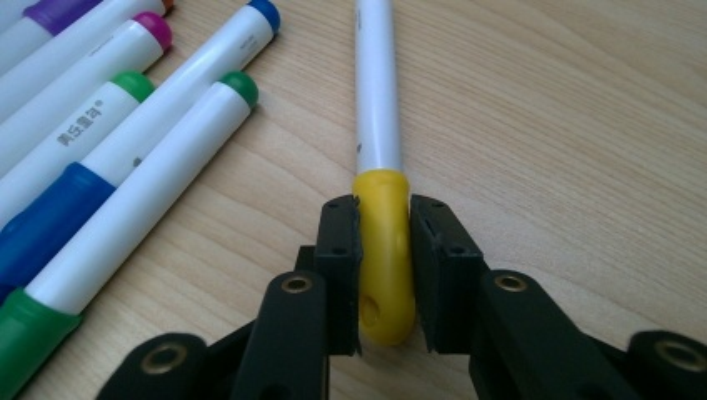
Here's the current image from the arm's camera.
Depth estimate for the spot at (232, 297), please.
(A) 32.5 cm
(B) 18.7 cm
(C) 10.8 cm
C
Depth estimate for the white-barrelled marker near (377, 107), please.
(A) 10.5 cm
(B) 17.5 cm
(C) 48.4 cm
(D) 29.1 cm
A
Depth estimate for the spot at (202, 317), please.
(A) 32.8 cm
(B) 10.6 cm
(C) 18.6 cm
B
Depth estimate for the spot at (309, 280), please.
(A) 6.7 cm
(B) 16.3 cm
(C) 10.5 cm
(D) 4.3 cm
A
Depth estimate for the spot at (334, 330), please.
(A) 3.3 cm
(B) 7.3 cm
B
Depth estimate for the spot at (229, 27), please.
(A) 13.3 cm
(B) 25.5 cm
A
